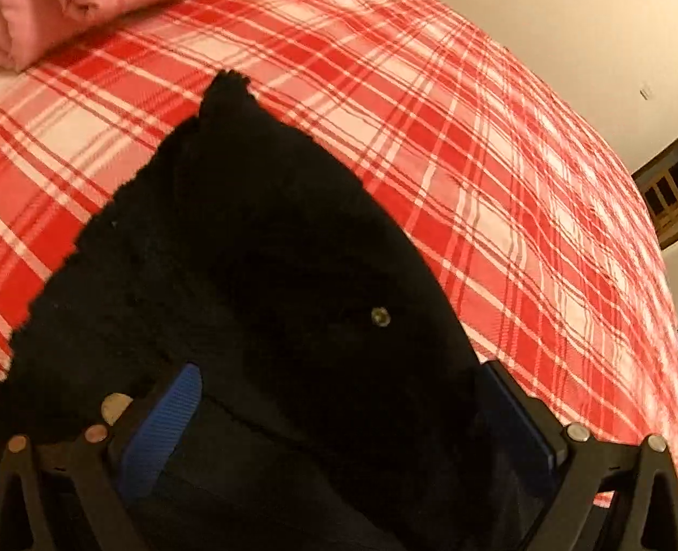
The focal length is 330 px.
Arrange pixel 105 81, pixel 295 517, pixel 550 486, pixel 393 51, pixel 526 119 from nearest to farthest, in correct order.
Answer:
pixel 550 486
pixel 295 517
pixel 105 81
pixel 393 51
pixel 526 119

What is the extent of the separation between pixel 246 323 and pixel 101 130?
176 millimetres

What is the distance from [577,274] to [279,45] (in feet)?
1.53

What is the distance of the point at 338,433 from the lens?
0.14m

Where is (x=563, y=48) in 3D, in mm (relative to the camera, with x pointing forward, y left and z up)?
(1195, -1281, 1273)

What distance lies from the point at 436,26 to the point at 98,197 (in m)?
0.78

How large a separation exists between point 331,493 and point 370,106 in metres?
0.32

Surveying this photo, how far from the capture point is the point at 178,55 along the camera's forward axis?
0.23m

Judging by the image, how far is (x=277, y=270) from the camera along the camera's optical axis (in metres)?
0.14

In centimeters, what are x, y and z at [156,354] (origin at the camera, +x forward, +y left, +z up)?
(12.8, 8.2, -3.6)

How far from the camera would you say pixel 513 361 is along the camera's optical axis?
23.6cm

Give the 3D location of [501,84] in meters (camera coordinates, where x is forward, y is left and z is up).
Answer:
(0.553, -0.349, 0.404)

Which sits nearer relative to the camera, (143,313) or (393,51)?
(143,313)

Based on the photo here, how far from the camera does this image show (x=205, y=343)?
0.459 ft

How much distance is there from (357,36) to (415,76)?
100 millimetres

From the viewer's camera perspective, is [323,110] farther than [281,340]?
Yes

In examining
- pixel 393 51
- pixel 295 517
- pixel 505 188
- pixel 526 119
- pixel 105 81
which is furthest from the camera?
pixel 526 119

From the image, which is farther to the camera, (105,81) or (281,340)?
(105,81)

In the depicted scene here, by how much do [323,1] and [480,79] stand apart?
12.65 inches

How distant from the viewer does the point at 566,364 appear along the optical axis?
27.6 cm

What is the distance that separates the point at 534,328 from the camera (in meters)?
0.27

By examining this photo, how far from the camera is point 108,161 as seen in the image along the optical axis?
0.540 ft

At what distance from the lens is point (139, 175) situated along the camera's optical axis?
161mm
